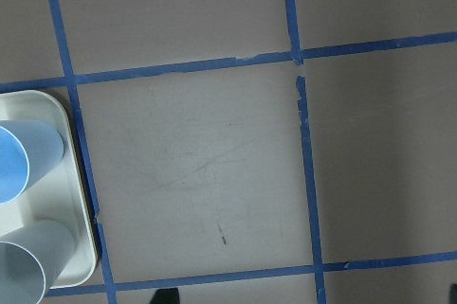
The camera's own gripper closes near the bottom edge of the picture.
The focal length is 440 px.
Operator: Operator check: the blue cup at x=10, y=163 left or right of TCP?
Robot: Left.
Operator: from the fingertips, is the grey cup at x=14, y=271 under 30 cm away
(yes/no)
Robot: No.
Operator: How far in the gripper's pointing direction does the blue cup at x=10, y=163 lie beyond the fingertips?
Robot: 29.5 cm.
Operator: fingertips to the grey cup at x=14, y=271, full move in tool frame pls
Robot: 29.3 cm left, 11.7 cm down, 29.0 cm forward.
